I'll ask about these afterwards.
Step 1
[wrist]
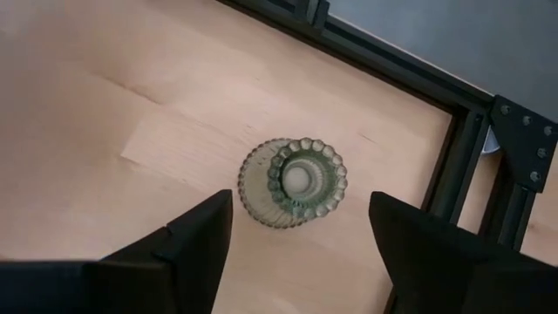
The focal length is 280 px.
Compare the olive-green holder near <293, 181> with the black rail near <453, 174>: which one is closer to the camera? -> The olive-green holder
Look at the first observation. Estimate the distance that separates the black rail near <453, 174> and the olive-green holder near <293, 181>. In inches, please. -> Approx. 6 inches
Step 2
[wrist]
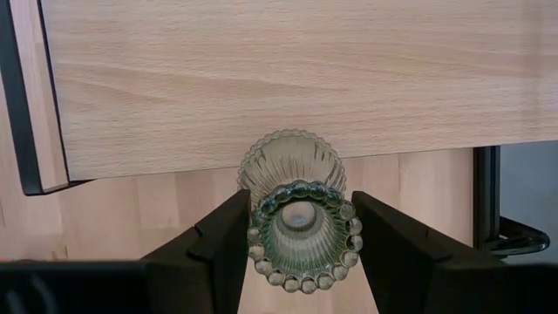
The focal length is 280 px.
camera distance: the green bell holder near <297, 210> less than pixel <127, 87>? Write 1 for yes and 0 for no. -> 1
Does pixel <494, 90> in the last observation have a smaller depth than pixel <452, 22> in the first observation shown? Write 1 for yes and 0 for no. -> 1
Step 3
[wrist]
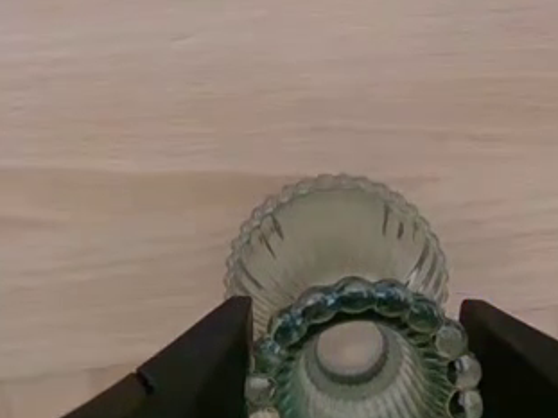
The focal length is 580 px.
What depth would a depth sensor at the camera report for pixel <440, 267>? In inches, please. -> Approx. 5 inches
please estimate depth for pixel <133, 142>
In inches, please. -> Approx. 8 inches
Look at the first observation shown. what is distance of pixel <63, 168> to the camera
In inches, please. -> Approx. 8 inches
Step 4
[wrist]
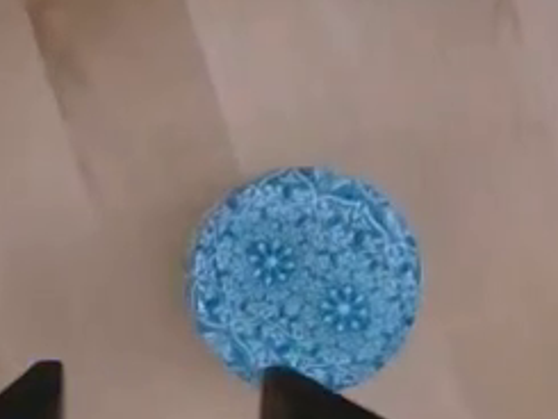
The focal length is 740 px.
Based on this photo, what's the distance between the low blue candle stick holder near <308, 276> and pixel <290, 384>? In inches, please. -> Approx. 4 inches
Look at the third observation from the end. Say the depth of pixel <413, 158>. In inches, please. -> Approx. 14 inches
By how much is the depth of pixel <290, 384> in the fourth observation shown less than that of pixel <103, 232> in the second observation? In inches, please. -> 10 inches
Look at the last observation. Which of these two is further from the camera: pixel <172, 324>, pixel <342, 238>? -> Pixel <172, 324>
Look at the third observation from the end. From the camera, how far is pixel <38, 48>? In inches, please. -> Approx. 7 inches
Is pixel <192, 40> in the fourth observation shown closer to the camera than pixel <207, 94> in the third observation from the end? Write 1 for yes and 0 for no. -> 0
